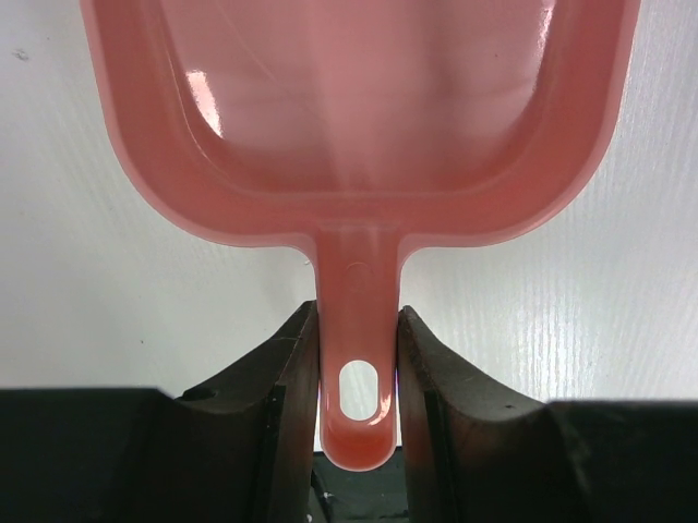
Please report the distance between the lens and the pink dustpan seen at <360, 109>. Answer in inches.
5.5

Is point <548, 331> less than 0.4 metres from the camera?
yes

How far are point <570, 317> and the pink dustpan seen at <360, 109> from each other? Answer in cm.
12.7

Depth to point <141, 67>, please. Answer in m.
0.126

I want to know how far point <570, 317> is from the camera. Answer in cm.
18.5

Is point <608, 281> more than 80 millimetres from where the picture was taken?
yes

